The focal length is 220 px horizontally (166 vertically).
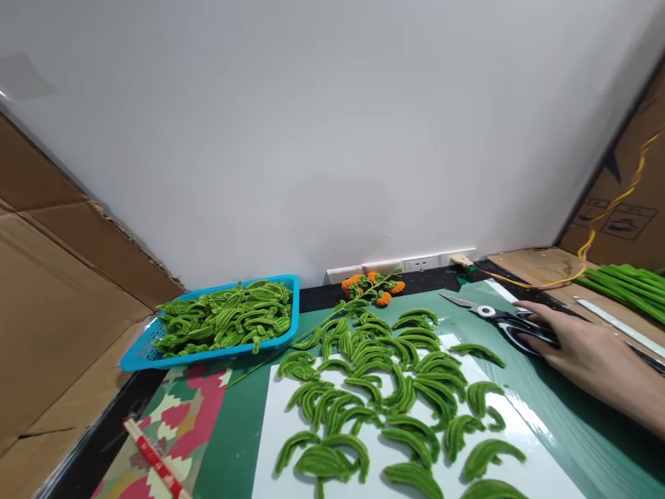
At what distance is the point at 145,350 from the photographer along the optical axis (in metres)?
0.39

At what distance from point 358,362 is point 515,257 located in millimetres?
463

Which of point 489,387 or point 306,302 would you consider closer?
point 489,387

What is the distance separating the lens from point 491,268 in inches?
19.41

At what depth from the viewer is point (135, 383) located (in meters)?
0.38

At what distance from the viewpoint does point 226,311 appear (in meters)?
0.38

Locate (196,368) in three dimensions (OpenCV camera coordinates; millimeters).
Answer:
(-233, 271, 386)

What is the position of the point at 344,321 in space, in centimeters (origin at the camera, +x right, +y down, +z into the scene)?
(2.2, 17.2, 39.8)

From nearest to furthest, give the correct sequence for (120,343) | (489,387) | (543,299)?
(489,387), (543,299), (120,343)

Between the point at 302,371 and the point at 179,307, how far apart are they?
0.977ft

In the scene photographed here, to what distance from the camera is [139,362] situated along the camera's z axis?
0.36m

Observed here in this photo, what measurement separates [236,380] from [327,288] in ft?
0.87

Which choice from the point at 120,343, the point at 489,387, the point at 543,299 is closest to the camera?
the point at 489,387

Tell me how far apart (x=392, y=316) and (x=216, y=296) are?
32.9 cm

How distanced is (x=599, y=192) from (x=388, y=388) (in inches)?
22.73

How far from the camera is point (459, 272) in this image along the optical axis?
495 millimetres

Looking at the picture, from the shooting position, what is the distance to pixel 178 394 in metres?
0.35

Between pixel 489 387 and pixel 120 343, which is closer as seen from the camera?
pixel 489 387

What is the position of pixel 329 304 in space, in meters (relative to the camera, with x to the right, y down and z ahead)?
(-0.006, 0.157, 0.480)

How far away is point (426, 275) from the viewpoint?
511mm

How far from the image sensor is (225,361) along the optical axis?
15.24 inches

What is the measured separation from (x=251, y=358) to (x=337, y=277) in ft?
0.85

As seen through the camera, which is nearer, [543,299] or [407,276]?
[543,299]
